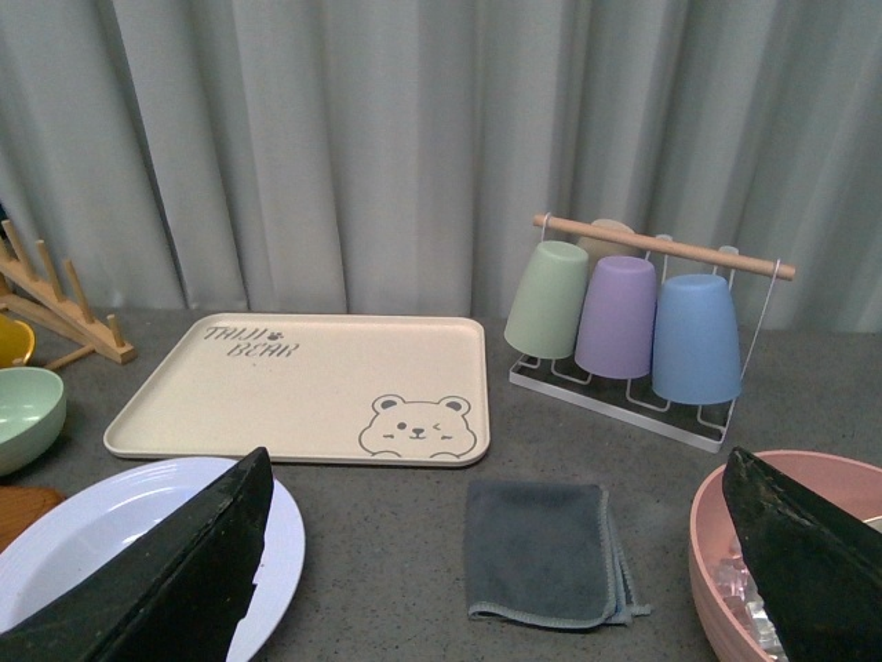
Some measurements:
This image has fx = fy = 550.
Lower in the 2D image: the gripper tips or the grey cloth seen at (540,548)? the grey cloth seen at (540,548)
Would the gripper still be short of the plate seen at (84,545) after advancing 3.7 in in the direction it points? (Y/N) Y
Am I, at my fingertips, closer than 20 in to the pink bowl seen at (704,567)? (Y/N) Y
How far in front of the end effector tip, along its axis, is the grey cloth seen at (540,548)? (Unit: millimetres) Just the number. 214
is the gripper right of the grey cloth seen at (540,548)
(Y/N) N
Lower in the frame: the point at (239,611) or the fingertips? the point at (239,611)
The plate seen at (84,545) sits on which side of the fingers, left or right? left
